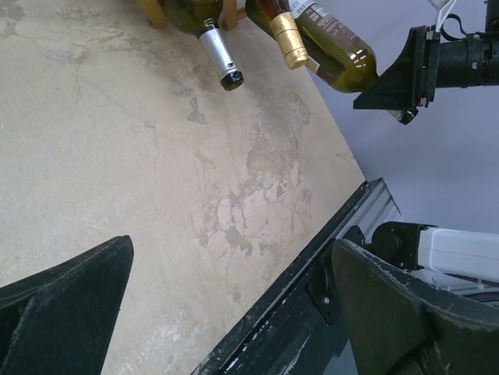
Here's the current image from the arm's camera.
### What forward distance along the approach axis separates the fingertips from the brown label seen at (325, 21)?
That'd be 0.397 m.

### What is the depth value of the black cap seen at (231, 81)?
About 0.399 m from the camera.

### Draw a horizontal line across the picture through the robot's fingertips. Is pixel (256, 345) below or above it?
Pixel (256, 345) appears below the robot's fingertips in the picture.

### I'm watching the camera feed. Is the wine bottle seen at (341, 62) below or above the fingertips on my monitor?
The wine bottle seen at (341, 62) appears above the fingertips in the frame.

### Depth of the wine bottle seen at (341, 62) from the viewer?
About 0.459 m.

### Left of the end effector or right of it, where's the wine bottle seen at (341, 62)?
That's right.

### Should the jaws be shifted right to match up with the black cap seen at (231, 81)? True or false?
False.

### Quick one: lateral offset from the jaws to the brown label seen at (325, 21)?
0.113 m right to line up with the brown label seen at (325, 21).

